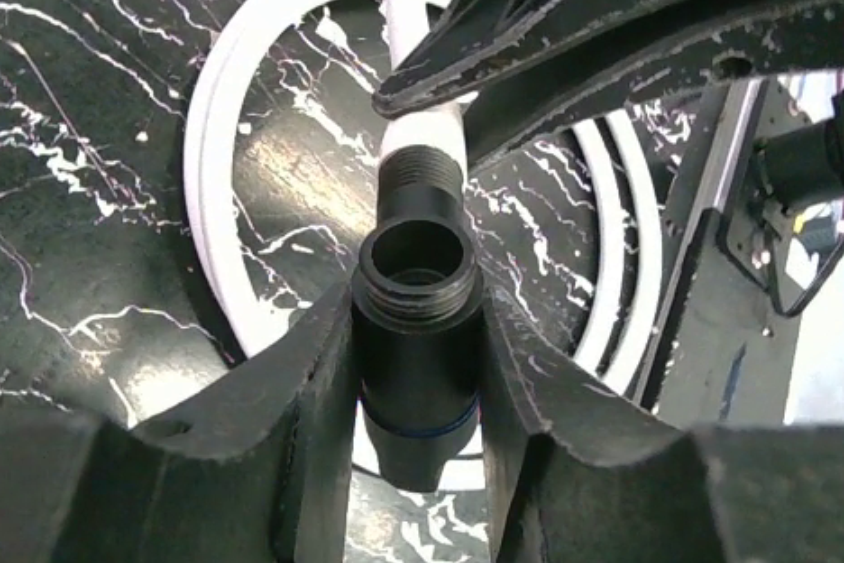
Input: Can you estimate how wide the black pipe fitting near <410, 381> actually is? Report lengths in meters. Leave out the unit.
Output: 0.022
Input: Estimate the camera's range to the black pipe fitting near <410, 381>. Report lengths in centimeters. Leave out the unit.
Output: 12.5
